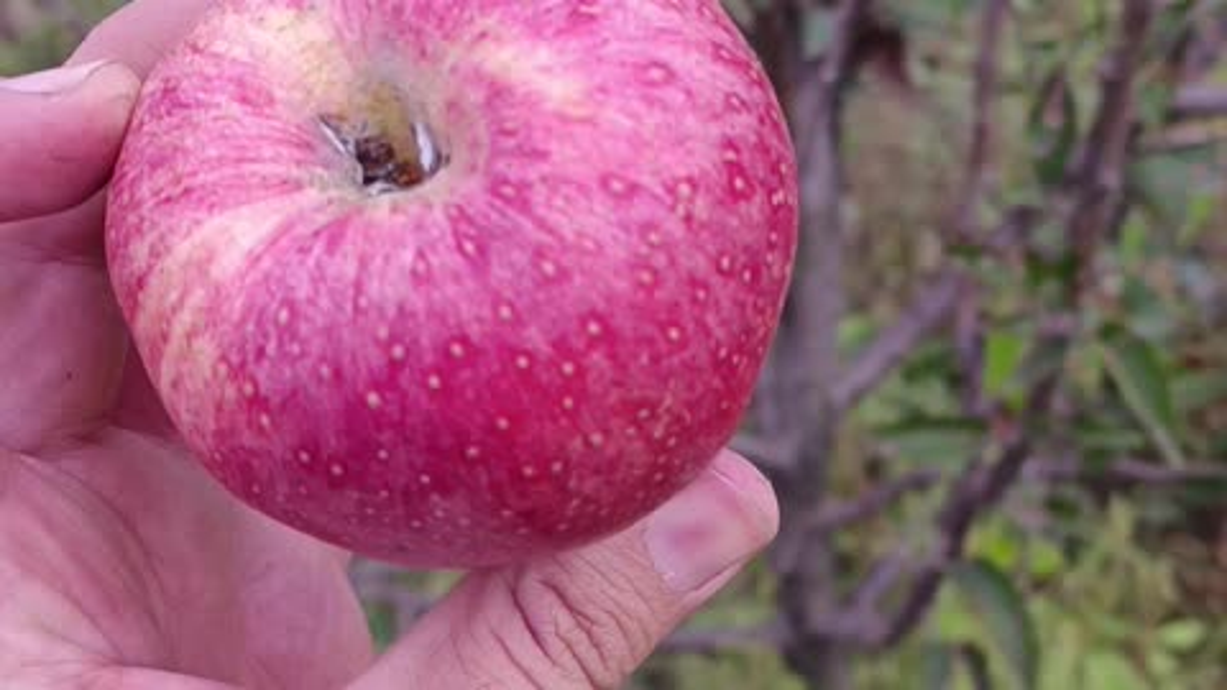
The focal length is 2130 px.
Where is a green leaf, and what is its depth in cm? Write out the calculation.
Position in the image: (1143, 389)
Endpoints: (1118, 330), (1179, 463)
Size in pixels = sqrt((1179 - 1118)**2 + (463 - 330)**2) = 146 px
True size ~ 5.0 cm
Depth = focal length * true size / size in pixels = 2130 * 5.0 / 146 = 72.9 cm
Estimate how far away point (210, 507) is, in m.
0.71
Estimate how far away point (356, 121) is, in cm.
56.4
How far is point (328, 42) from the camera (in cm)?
56.2
